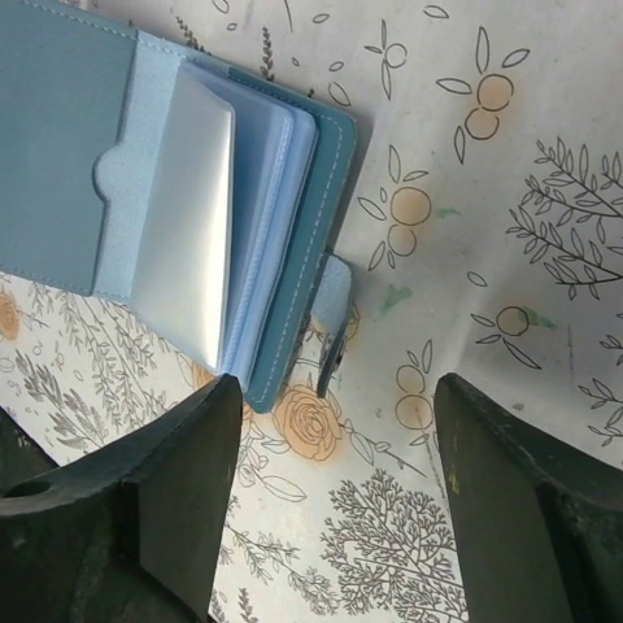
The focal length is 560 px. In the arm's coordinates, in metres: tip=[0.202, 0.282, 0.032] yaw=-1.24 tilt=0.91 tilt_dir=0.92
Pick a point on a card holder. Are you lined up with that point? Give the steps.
Card holder: at (149, 191)
Where the gripper would land if it went straight down: (391, 365)
Error right in the image ≈ -0.098 m
Error up in the image ≈ 0.056 m
Image right, in the arm's axes = (cos(yaw), sin(yaw)) = (cos(-1.24), sin(-1.24)) = (0.325, -0.946)
Image up, in the arm's axes = (-sin(yaw), cos(yaw)) = (0.946, 0.325)
Move = error right × image right + error up × image up = -0.098 × (0.325, -0.946) + 0.056 × (0.946, 0.325) = (0.021, 0.111) m
Target = tip + move = (0.202, 0.282) + (0.021, 0.111) = (0.223, 0.393) m
Length of the move = √(0.021² + 0.111²) = 0.113 m
Lined up (within 0.02 m)? 0.113 ≥ 0.02, so no
